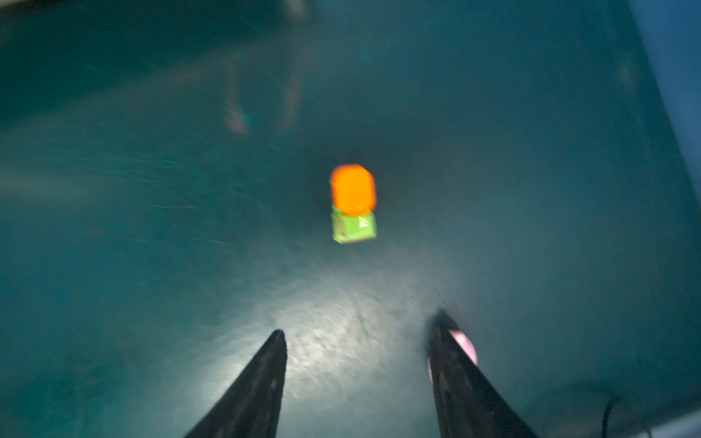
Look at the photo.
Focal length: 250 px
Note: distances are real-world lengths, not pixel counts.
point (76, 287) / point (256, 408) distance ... 22.3 centimetres
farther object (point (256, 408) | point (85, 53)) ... point (85, 53)
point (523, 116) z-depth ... 20.0 centimetres
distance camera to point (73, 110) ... 19.6 centimetres
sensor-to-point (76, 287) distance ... 19.3 centimetres
